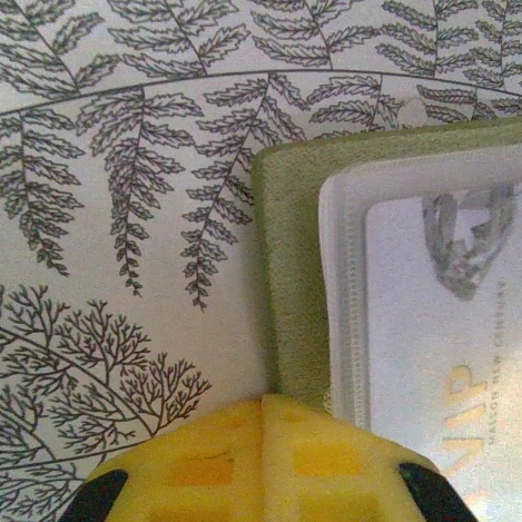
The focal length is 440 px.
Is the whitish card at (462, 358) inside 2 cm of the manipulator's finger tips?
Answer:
No.
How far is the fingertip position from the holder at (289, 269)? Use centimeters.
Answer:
Close to 3.5 cm.
